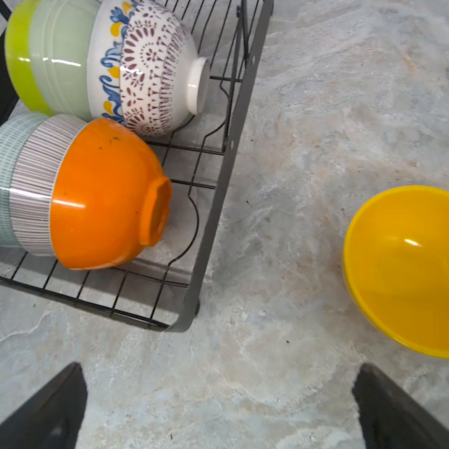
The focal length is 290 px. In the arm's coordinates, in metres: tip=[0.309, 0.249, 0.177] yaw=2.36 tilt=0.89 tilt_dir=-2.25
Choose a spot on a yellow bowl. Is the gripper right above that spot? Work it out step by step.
Yellow bowl: at (434, 271)
Spot straight below the gripper: (247, 364)
Error right in the image ≈ 0.158 m
Error up in the image ≈ 0.068 m
Image right, in the arm's axes = (cos(yaw), sin(yaw)) = (cos(2.36), sin(2.36)) = (-0.710, 0.704)
Image up, in the arm's axes = (-sin(yaw), cos(yaw)) = (-0.704, -0.710)
Move = error right × image right + error up × image up = 0.158 × (-0.710, 0.704) + 0.068 × (-0.704, -0.710) = (-0.160, 0.063) m
New position = tip + move = (0.309, 0.249) + (-0.160, 0.063) = (0.149, 0.312) m
Distance to move = √((-0.160)² + 0.063²) = 0.172 m
Lined up (within 0.02 m)? 0.172 ≥ 0.02, so no
